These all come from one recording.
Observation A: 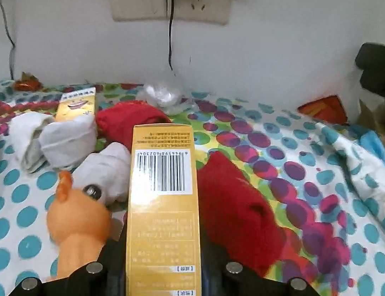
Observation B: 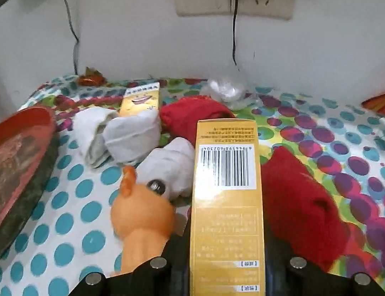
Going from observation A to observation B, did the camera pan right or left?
Left.

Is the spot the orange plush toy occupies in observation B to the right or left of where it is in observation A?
Right.

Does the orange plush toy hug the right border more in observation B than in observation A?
Yes.

